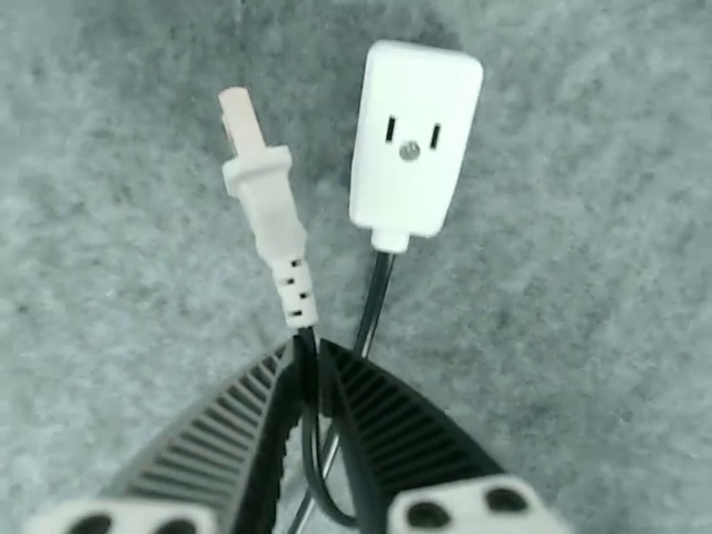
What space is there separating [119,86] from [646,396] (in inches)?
8.37

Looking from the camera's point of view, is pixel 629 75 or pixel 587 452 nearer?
pixel 629 75

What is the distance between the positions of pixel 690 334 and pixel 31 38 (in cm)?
23.7

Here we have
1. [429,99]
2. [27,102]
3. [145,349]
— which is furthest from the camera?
[145,349]

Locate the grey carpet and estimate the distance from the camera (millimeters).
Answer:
(579, 335), 182 millimeters

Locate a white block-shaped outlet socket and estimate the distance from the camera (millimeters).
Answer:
(412, 138), 136 millimeters

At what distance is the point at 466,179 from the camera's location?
16.2cm

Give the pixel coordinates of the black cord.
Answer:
[306, 335]

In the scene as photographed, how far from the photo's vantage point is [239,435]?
0.092 m

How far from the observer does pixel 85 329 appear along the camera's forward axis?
180 millimetres

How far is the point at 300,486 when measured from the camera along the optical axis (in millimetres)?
203

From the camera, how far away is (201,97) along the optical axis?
15.3cm

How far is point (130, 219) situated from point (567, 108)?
0.143 meters

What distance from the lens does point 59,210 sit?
165 millimetres

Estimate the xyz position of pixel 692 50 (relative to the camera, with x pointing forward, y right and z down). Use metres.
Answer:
(0.149, 0.101, -0.065)

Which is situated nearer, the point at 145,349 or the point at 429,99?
the point at 429,99

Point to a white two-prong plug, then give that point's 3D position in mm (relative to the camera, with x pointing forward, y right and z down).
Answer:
[261,189], at (112, -20, -17)

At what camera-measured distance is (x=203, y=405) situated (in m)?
0.100

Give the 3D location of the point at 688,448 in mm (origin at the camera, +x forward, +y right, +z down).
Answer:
(200, 133, 72)

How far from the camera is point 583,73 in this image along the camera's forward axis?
15.1 centimetres

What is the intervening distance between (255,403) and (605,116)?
13.4cm
